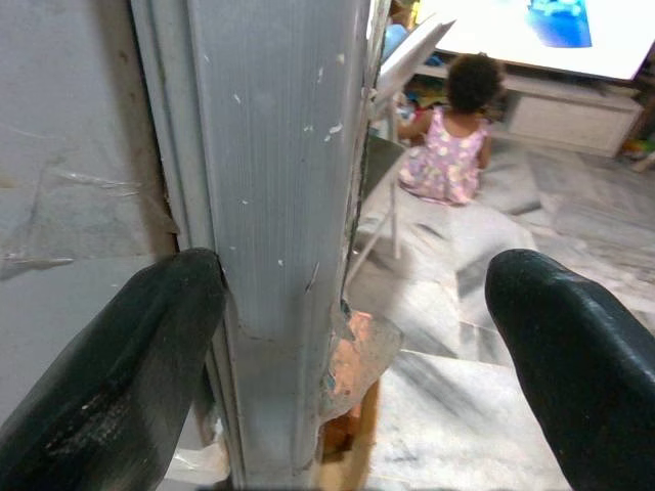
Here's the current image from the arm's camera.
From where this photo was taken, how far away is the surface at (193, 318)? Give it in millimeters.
83 millimeters

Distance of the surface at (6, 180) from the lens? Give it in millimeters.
88 millimeters

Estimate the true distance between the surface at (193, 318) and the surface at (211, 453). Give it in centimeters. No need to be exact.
12 centimeters

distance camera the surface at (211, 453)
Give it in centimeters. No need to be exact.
18 centimeters

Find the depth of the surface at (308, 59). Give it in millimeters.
75 millimeters

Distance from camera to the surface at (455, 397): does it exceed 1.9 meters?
No

